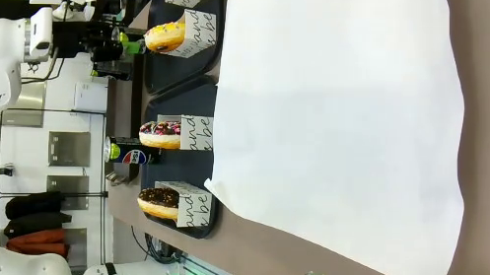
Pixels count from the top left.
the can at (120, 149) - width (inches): 2
